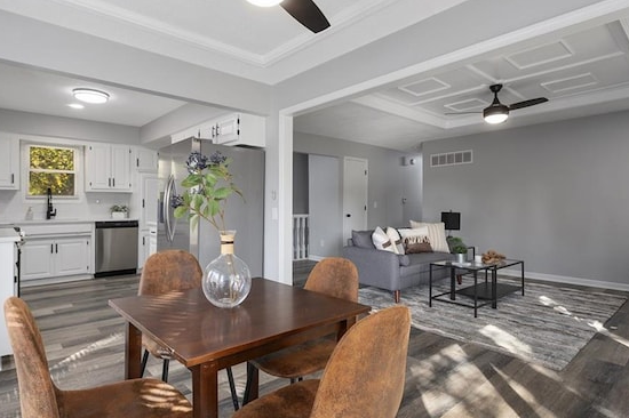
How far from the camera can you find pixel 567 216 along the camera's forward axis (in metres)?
5.77

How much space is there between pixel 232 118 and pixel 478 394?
3429 mm

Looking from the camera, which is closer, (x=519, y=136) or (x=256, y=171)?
(x=256, y=171)

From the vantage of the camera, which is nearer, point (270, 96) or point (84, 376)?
point (84, 376)

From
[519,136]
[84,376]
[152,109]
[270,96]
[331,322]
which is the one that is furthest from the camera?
[519,136]

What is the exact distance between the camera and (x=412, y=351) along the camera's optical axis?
298 cm

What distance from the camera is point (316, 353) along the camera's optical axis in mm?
1735

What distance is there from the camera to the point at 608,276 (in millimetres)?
5369

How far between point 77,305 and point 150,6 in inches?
137

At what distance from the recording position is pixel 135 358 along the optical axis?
162cm

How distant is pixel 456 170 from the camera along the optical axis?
7098 millimetres

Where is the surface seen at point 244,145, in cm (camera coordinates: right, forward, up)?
(-82, 402, 73)

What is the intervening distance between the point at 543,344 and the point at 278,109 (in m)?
3.36

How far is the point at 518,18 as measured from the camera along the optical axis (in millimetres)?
2142

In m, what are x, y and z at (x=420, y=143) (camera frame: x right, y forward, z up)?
(2.27, 7.72, 1.43)

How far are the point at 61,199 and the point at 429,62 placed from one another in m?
5.86

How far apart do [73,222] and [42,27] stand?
362 cm

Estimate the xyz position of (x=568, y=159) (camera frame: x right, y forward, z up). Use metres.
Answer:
(4.01, 5.76, 0.79)

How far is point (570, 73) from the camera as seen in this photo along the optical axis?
4151mm

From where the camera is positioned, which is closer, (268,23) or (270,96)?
(268,23)

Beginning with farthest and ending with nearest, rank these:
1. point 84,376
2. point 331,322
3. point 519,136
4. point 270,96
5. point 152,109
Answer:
point 519,136
point 152,109
point 270,96
point 84,376
point 331,322

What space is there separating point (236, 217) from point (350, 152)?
4.12 m

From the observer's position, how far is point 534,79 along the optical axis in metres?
4.32
